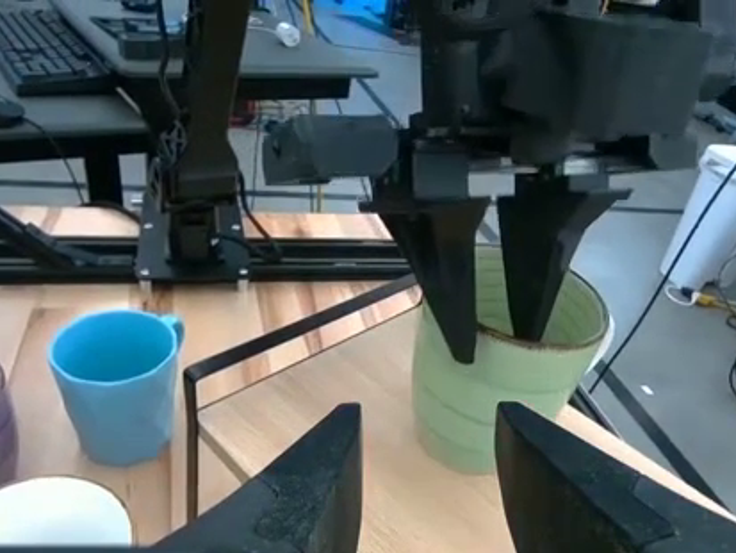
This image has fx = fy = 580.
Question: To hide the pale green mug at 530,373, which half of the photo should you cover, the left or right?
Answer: right

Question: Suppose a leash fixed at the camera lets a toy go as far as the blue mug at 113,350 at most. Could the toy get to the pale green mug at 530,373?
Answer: yes

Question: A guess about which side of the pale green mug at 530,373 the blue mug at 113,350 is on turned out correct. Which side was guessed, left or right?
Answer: left

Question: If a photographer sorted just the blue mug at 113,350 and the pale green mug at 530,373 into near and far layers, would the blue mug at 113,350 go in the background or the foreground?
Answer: the background

